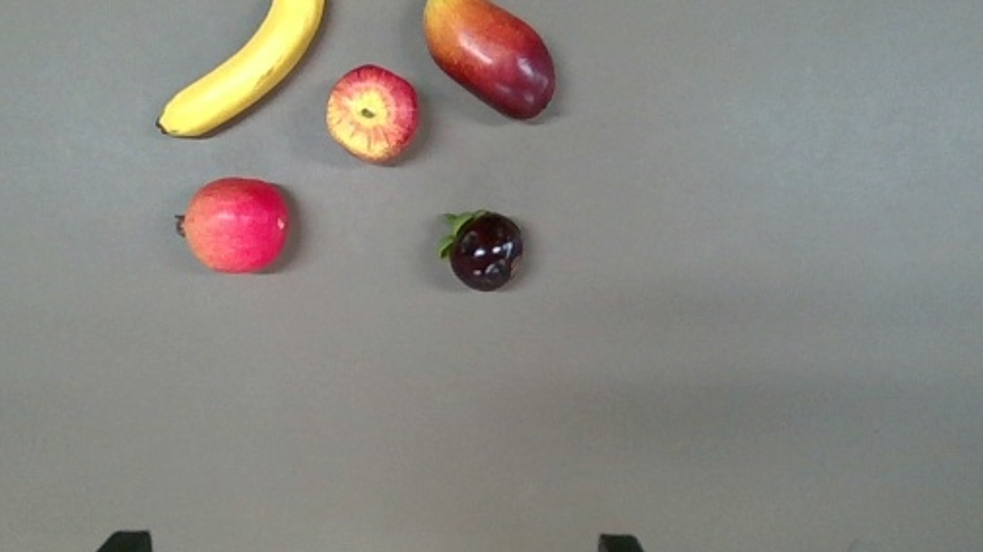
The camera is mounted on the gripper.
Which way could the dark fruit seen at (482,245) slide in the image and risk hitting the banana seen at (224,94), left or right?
left

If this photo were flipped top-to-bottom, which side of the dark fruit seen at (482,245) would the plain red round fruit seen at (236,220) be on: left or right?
left

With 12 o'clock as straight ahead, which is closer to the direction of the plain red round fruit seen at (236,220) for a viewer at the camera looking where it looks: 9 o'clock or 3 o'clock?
9 o'clock

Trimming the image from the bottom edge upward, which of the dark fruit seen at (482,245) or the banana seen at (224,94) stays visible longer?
the banana

